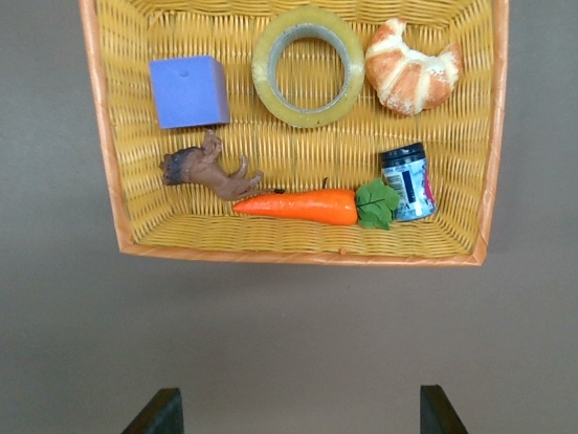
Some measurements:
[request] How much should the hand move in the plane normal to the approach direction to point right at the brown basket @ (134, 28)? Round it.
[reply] To line the gripper up with the brown basket @ (134, 28) in its own frame, it should move 18 centimeters left and 25 centimeters up.
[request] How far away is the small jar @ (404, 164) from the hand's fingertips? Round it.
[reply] The fingertips are 31 centimeters from the small jar @ (404, 164).
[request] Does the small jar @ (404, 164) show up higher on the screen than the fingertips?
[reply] Yep.
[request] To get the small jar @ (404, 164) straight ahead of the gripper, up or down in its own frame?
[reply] For pointing at the small jar @ (404, 164), the required vertical shift in the gripper's frame is up.
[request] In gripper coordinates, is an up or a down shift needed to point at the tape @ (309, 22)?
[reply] To aim directly at the tape @ (309, 22), the end effector must shift, in its own frame, up.
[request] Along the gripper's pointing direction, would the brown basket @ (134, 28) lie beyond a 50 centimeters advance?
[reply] Nope
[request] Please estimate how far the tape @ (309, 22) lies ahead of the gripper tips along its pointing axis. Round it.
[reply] 26 centimeters ahead.
